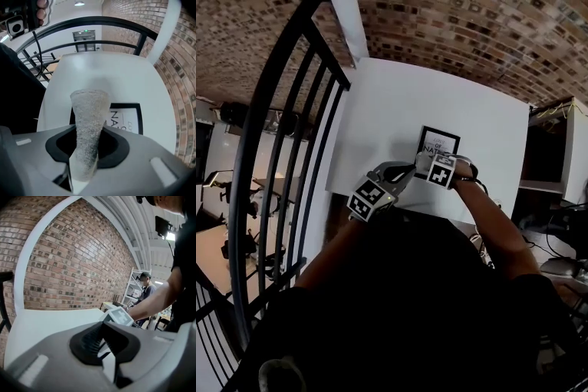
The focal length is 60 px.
(1) From the camera, how far is pixel (x=50, y=92)?
1) 30 mm 2) 96 mm 3) 170 mm 4) 54 mm
Solution: 3
(2) What is the true 3D distance from the pale grey cloth at (x=89, y=122) to pixel (x=122, y=73)?
1) 477 mm 2) 235 mm
Solution: 2
(3) Find the distance between the pale grey cloth at (x=89, y=122) and the camera.
1) 320 mm 2) 161 mm 3) 81 mm
Solution: 3
(4) checking depth order, pixel (x=83, y=58) or pixel (x=131, y=103) nearer the camera?
1) pixel (x=131, y=103) 2) pixel (x=83, y=58)
Solution: 1
(5) What's the distance to pixel (x=122, y=73) from the camera position?
1) 880 mm 2) 448 mm 3) 229 mm
Solution: 3
(6) Tell me how far into the scene pixel (x=56, y=112) sits, measured from the camera.
1) 101 mm 2) 145 mm
Solution: 2
(7) Estimate the distance between the camera and pixel (x=66, y=111).
1) 513 mm 2) 277 mm 3) 150 mm 4) 950 mm
Solution: 3
(8) Pixel (x=66, y=111) to pixel (x=131, y=103), how far?
1) 516 mm 2) 321 mm 3) 829 mm 4) 199 mm
Solution: 4
